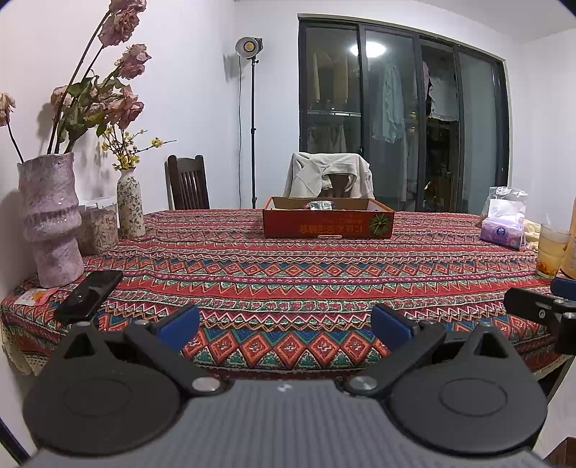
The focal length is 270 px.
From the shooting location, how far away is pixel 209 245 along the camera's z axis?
1.936ft

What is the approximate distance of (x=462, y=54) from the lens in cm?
184.8

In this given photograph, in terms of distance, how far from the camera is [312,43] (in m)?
1.988

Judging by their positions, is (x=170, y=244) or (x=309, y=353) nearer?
(x=309, y=353)

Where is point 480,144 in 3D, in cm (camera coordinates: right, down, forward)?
(201.9, -98.8, 211.5)

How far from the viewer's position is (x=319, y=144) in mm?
2331

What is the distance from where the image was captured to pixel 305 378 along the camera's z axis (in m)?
0.244

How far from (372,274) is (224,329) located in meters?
0.270

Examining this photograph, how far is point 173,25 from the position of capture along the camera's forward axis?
2.909 feet

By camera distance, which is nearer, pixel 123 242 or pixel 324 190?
pixel 123 242

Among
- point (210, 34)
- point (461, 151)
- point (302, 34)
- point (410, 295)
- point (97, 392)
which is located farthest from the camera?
point (461, 151)

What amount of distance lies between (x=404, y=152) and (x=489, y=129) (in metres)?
1.060

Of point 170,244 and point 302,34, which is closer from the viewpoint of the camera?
point 170,244

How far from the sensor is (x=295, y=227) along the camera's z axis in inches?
25.40

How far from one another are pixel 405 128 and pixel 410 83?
47.7 centimetres

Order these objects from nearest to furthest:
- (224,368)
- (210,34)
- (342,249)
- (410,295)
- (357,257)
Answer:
(224,368)
(410,295)
(357,257)
(342,249)
(210,34)

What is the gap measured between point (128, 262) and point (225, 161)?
1.482 metres

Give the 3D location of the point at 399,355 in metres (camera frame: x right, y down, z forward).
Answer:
(0.034, 0.035, 0.071)

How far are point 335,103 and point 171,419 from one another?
100.27 inches

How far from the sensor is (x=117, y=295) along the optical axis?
35.7 cm

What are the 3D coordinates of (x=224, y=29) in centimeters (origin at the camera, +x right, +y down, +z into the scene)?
(-47.9, -163.4, 157.2)

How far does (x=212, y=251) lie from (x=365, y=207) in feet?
1.709

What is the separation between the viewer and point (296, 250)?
1.876 feet
